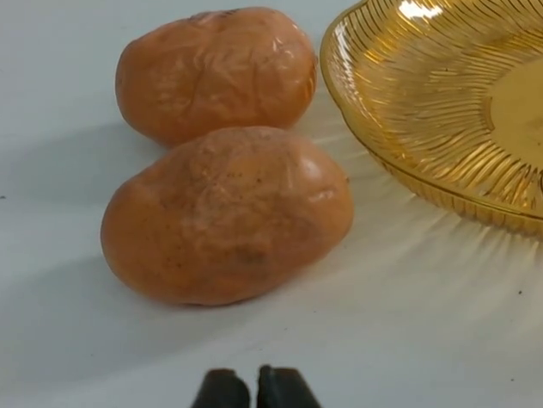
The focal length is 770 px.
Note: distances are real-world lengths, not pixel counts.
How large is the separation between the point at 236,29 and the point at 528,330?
0.17 metres

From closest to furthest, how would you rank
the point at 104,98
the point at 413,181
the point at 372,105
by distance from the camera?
the point at 413,181, the point at 372,105, the point at 104,98

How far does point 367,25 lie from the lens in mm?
375

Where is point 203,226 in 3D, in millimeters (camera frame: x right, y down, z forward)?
(-23, 8, 256)

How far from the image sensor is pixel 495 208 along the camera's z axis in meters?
0.27

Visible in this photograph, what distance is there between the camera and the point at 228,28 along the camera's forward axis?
0.34m

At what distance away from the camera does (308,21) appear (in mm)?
463

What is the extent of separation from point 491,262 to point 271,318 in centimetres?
8.8

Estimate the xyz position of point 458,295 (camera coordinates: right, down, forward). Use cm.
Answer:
(6.9, 3.4, 29.1)

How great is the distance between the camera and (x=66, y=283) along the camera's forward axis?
1.011 ft

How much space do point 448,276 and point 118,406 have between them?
5.20 inches

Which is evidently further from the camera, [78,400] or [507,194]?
[507,194]

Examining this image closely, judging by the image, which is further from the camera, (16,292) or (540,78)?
(540,78)

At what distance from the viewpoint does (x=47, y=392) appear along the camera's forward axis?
0.879 ft

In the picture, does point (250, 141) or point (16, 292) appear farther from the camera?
point (16, 292)

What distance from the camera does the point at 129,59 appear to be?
0.34 metres

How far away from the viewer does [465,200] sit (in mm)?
277

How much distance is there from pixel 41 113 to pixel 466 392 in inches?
10.25

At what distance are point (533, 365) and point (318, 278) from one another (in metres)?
0.08

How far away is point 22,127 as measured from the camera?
0.40 m

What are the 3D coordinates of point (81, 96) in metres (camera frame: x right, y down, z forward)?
(-0.102, -0.057, 0.414)

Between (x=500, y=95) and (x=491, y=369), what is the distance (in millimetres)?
159

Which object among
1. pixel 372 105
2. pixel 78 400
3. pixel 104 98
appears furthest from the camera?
pixel 104 98
